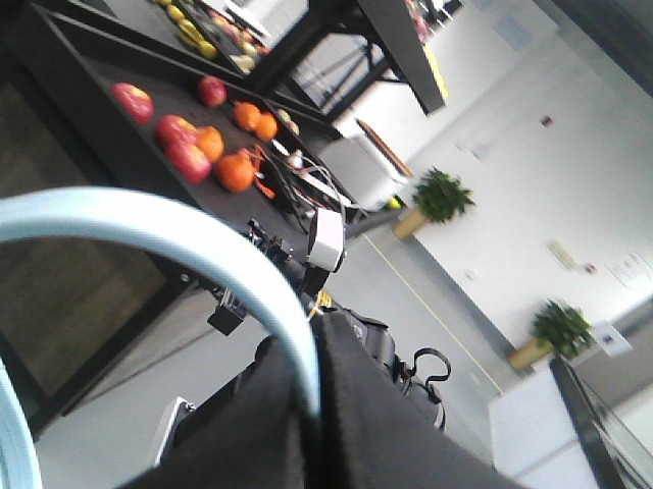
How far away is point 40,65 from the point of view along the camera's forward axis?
1069mm

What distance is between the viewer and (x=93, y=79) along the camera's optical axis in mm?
1036

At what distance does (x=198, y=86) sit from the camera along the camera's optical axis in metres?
1.724

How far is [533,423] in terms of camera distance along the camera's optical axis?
2.746 m

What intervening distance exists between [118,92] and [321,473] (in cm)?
113.2

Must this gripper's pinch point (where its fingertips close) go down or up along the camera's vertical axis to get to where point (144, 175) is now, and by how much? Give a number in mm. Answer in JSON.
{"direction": "up", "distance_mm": 131}

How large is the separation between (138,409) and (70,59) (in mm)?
1203

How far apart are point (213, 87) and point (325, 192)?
0.583 meters

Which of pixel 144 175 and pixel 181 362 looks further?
pixel 181 362

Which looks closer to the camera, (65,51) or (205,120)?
(65,51)

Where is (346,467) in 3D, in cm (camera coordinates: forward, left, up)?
(6.7, -0.4, -3.2)

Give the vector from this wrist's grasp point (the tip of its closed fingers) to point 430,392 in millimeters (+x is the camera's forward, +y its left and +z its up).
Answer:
(401, -120, -143)

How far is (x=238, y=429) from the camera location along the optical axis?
0.072m

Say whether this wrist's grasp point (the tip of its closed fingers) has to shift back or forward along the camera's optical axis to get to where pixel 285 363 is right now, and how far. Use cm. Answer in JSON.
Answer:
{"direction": "back", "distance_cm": 2.8}

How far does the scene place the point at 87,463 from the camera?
1.480 m

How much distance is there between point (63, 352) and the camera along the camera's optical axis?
1.194m

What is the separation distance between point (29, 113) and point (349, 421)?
1.274 meters

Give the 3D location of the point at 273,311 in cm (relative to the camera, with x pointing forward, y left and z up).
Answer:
(9.4, 0.7, -1.6)

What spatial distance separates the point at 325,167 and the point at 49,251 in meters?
1.374

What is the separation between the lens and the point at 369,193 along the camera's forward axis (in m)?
2.484

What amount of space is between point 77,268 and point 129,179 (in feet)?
0.853

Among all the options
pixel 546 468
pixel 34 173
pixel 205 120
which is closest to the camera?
pixel 34 173

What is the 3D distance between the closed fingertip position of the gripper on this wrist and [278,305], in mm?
31

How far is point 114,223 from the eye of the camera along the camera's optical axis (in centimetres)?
8.1

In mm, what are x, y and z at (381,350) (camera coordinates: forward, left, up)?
(483, -65, -121)

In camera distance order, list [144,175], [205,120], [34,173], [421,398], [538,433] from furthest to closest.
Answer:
[538,433] > [205,120] > [34,173] > [144,175] > [421,398]

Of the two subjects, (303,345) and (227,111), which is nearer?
(303,345)
